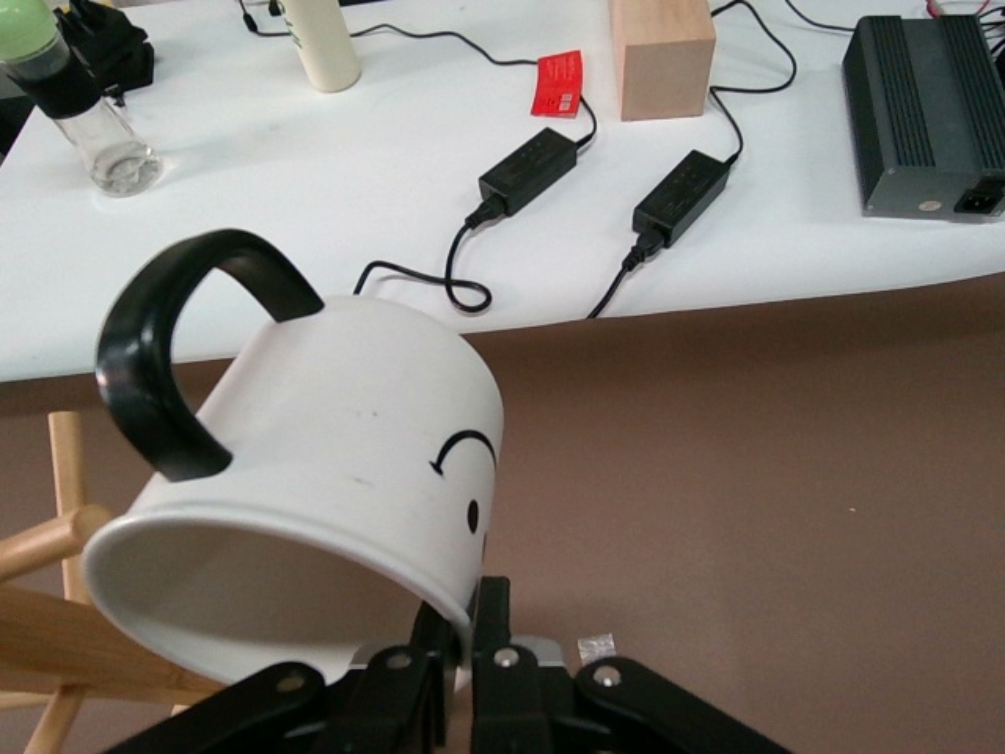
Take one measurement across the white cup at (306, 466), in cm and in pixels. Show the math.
Physical span ≈ 8.3 cm
Edges: (134, 443), (492, 491)
Span in pixels = √((492 − 134)² + (491 − 443)²) = 361 px
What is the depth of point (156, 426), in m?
0.108
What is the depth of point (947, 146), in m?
0.562
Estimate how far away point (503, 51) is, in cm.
79.5
